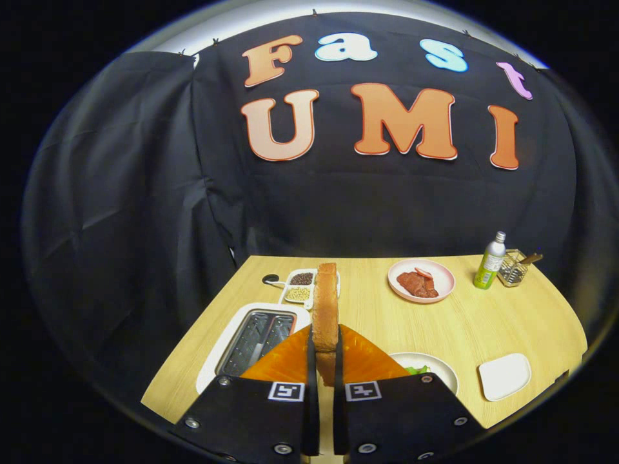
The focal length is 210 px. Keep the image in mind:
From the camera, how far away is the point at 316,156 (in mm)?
735

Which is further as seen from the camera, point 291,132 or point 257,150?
point 257,150

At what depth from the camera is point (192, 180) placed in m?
0.80

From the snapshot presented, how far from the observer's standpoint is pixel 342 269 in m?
0.67

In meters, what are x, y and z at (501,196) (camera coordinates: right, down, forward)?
(0.757, -0.176, 0.566)

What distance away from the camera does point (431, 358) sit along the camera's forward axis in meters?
0.27

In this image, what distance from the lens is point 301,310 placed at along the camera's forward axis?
0.29 meters

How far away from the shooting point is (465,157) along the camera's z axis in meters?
0.56

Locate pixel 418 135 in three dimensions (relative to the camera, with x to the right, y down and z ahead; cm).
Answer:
(36.0, -38.7, 58.0)

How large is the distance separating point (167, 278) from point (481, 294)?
1123 millimetres

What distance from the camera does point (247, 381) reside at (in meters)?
0.06

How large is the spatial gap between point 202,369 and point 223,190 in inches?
34.20

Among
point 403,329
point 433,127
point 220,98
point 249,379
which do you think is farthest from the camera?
point 220,98

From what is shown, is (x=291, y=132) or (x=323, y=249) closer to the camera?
(x=291, y=132)

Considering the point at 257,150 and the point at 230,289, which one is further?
the point at 257,150

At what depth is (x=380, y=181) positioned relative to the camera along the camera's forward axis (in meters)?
0.71

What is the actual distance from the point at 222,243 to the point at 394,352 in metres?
0.89

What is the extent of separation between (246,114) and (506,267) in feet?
3.85

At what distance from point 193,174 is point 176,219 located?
23.5 centimetres

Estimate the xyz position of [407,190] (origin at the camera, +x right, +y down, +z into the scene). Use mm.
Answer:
(351, -176, 691)

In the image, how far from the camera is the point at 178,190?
0.75 m

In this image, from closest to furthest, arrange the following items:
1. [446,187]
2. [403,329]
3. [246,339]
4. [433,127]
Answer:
[246,339] → [403,329] → [433,127] → [446,187]

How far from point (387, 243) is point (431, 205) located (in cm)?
25.0
